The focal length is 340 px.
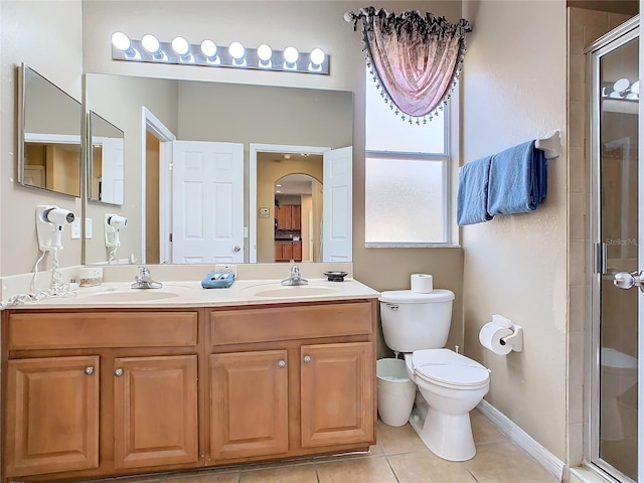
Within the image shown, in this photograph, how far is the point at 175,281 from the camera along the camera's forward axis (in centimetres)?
201

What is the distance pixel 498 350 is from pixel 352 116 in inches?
63.7

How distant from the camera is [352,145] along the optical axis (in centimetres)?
217

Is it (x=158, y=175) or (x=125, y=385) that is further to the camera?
(x=158, y=175)

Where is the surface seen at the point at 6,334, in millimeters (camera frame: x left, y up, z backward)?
(1297, -383, -1380)

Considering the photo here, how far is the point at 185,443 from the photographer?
1467 millimetres

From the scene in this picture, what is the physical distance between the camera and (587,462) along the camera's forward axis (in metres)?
1.48

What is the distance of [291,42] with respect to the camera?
2.12 meters

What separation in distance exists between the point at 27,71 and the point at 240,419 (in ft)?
5.99

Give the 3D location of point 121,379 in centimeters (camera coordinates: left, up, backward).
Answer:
(85, -59, -143)

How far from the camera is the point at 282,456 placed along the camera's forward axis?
5.09 feet

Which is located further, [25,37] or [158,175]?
[158,175]

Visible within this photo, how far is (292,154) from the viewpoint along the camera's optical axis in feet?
6.86

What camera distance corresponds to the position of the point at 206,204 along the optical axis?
80.4 inches

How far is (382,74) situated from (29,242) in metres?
2.09

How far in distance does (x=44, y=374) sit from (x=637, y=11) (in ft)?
10.0

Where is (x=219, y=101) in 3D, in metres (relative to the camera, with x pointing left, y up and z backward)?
(0.62, 0.86, -2.05)

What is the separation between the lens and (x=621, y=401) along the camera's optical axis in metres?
1.48

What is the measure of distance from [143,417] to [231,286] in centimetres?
71

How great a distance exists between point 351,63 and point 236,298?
1655 millimetres

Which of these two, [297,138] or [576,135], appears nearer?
[576,135]
